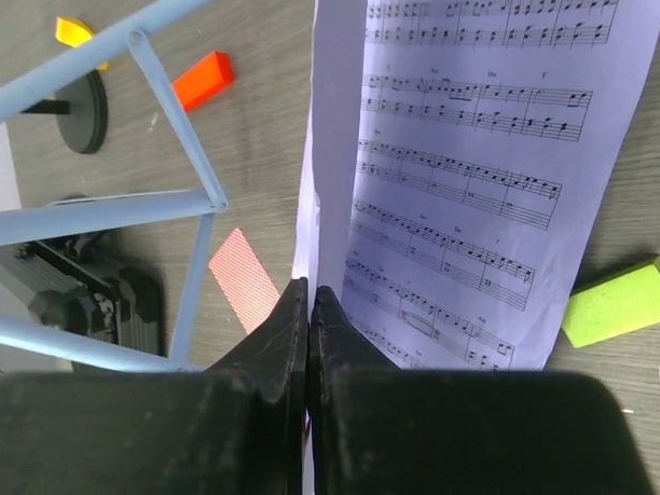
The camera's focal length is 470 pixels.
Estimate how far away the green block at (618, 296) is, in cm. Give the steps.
Physical size ≈ 2.6 cm
Edge pixels: (610, 277), (633, 331)
Size in pixels = √((633 - 610)² + (331 - 277)²) = 59 px
Depth = focal length × physical size / size in pixels = 470 × 2.6 / 59 = 20.7 cm
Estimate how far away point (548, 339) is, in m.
0.236
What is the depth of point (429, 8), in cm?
26.2
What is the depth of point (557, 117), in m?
0.227
